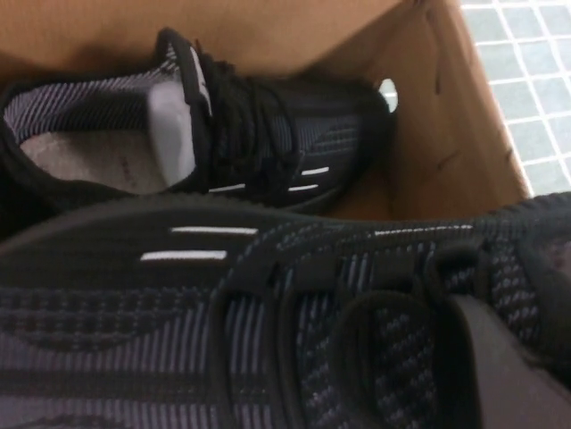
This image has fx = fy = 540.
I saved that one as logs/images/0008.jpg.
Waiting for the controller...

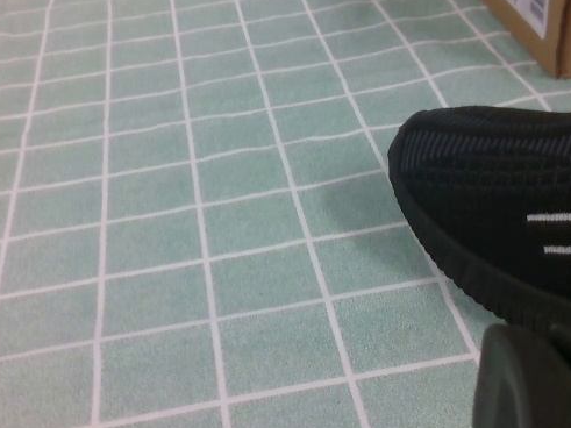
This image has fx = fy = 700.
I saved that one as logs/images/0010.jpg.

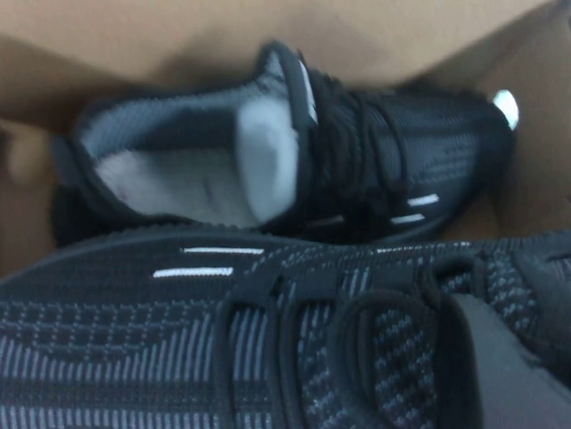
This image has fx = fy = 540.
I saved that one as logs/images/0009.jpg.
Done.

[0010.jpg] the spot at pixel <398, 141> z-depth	0.306 metres
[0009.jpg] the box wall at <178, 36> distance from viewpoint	0.249 metres
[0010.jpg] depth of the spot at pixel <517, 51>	0.431 metres
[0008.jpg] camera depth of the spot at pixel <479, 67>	0.298 metres
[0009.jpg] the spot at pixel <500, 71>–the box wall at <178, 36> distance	0.194 metres
